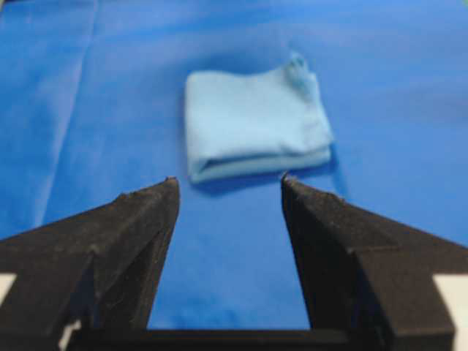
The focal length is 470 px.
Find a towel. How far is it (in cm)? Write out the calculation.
Location: (256, 123)
Edges: (185, 129), (322, 106)
Size in pixels = √((322 - 185)² + (129 - 106)²) = 139 px
True size ≈ 14.3 cm
Distance = focal length × true size / size in pixels = 470 × 14.3 / 139 = 48.4 cm
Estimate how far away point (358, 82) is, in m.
0.52
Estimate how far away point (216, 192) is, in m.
0.44
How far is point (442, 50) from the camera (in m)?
0.54
